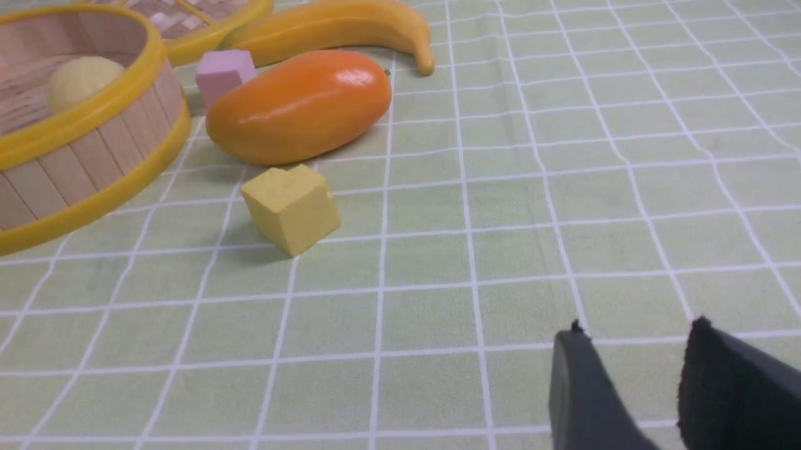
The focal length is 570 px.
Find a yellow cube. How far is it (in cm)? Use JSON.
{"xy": [288, 195], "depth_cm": 30.8}
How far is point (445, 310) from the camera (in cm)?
28.3
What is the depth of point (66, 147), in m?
0.331
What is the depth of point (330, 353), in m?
0.271
